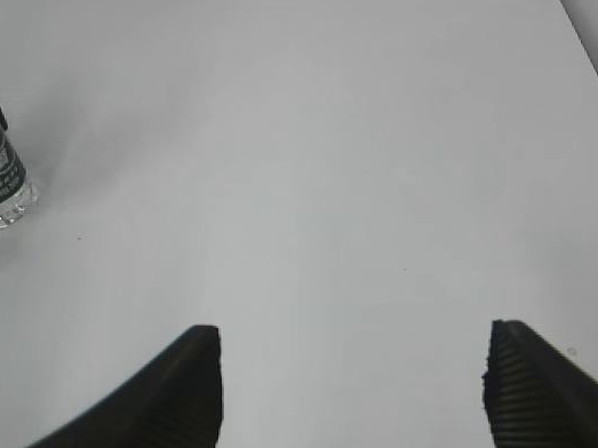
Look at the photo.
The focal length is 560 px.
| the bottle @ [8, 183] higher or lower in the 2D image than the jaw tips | Higher |
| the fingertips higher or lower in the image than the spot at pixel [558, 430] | Higher |
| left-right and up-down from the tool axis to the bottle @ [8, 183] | Left 25.4 cm / down 5.7 cm |
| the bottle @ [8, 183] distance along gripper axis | 30.9 cm |
